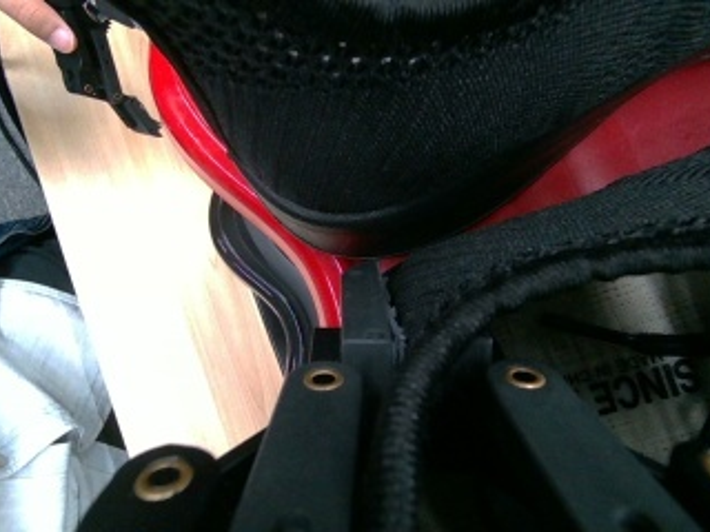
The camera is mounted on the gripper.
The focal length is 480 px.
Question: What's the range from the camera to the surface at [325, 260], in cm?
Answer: Somewhere near 16.6 cm.

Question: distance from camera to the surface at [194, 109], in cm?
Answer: The surface at [194, 109] sits about 16.4 cm away.

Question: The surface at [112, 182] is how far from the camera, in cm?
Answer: Looks like 46.2 cm.

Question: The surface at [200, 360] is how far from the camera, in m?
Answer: Looks like 0.448 m.

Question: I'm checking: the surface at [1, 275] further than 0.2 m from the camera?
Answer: yes

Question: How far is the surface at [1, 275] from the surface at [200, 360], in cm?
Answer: Looks like 24.8 cm.

